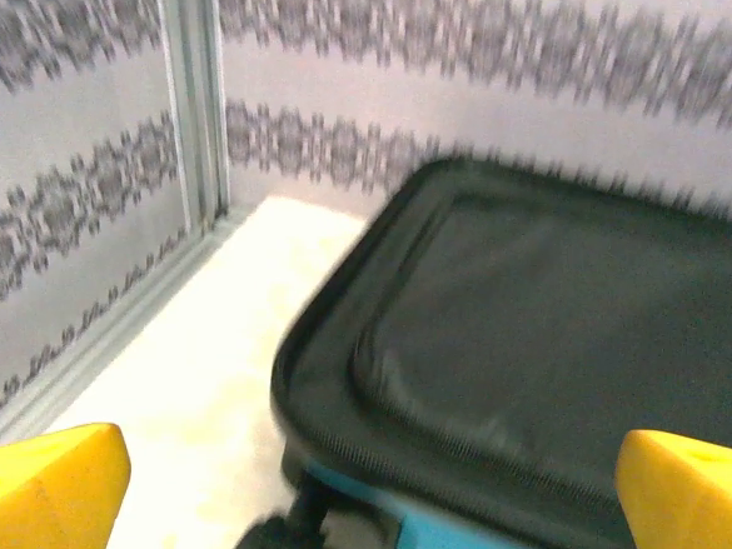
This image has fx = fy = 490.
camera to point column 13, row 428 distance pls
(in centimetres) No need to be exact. 33
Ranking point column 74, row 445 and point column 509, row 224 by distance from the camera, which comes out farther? point column 509, row 224
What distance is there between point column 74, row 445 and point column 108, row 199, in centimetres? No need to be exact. 41
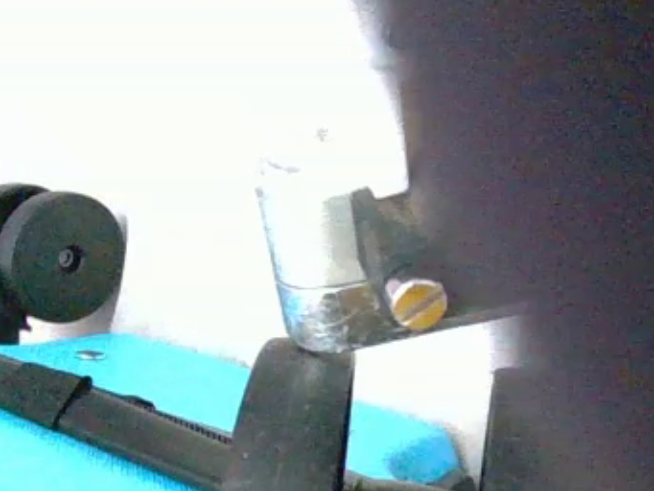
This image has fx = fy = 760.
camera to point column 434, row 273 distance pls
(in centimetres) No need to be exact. 8
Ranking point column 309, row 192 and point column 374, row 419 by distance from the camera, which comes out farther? point column 374, row 419
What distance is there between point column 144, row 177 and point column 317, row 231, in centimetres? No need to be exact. 29
